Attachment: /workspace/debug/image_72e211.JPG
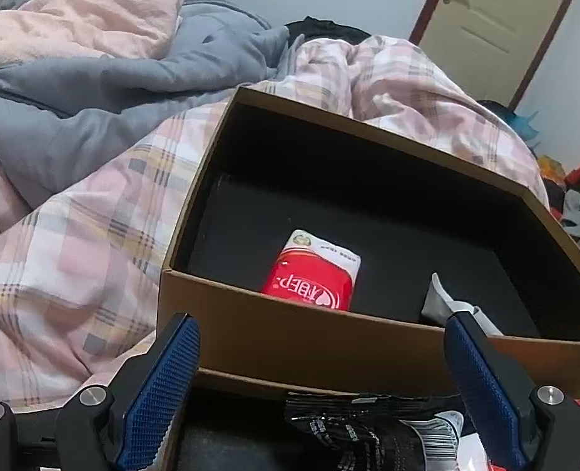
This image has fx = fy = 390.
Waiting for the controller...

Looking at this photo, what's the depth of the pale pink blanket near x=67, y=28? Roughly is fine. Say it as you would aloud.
thirty-five centimetres
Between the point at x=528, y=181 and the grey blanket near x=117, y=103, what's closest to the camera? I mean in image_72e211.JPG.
the grey blanket near x=117, y=103
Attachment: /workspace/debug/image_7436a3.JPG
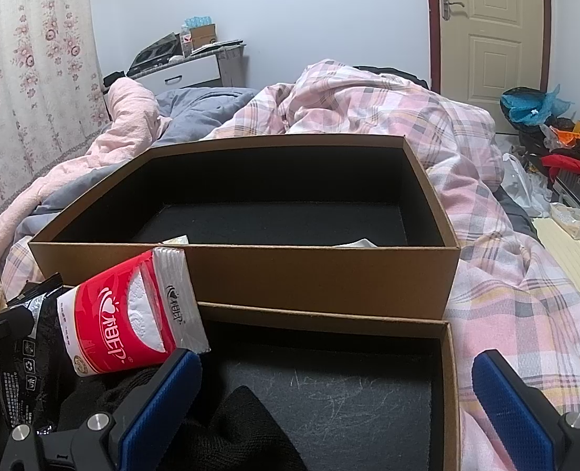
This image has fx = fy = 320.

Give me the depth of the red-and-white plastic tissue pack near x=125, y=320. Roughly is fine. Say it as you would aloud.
thirteen centimetres
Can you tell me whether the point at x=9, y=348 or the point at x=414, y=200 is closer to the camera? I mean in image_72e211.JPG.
the point at x=9, y=348
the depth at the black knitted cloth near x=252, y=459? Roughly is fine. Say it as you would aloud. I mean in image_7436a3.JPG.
eleven centimetres
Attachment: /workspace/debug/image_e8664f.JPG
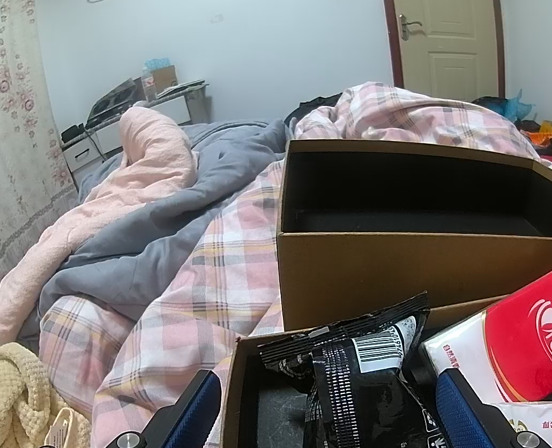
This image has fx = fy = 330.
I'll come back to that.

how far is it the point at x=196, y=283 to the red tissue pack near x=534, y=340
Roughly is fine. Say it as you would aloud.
thirty-two centimetres
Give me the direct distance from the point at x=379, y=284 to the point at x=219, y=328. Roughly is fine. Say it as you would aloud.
twenty centimetres
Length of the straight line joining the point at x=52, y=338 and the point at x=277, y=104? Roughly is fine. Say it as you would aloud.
two hundred centimetres
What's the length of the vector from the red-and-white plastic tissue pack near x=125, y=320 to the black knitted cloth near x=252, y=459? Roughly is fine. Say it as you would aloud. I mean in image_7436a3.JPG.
eight centimetres
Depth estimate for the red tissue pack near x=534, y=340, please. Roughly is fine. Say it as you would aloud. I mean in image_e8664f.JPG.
ten centimetres
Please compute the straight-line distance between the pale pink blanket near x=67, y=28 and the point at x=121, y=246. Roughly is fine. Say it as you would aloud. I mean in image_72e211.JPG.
twenty-nine centimetres
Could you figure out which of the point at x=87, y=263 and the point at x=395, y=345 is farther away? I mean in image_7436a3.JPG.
the point at x=87, y=263
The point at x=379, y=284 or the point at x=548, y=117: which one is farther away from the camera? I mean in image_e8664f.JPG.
the point at x=548, y=117
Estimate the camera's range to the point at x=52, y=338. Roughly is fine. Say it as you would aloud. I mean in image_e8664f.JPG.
twenty-eight centimetres
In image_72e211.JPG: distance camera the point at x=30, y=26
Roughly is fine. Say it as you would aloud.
thirty-two centimetres
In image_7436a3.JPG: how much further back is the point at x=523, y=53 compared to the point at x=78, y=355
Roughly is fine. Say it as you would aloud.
one hundred thirty-seven centimetres
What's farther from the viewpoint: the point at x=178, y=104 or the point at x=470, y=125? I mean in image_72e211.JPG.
the point at x=470, y=125
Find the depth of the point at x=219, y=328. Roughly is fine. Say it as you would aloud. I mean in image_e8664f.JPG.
thirty-one centimetres
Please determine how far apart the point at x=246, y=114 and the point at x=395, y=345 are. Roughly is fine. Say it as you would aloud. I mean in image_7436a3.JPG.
forty-eight centimetres
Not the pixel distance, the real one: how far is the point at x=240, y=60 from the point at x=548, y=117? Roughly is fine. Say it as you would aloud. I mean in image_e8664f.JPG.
one hundred ninety-eight centimetres
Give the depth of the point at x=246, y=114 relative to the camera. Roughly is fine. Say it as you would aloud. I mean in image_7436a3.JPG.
fifty-three centimetres
